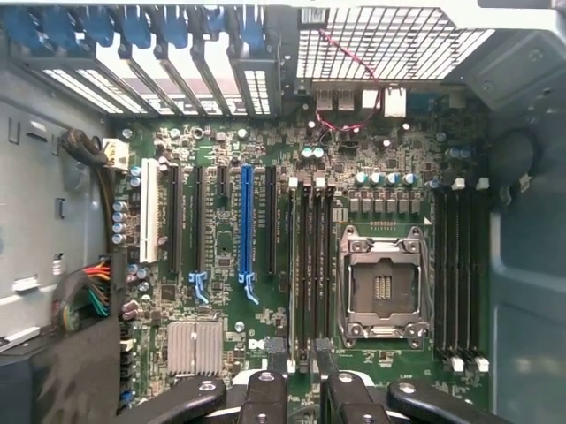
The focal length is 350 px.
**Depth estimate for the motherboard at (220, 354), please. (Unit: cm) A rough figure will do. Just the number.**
29

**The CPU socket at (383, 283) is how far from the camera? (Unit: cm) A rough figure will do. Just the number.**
29

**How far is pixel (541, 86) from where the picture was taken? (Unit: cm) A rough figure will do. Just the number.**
21

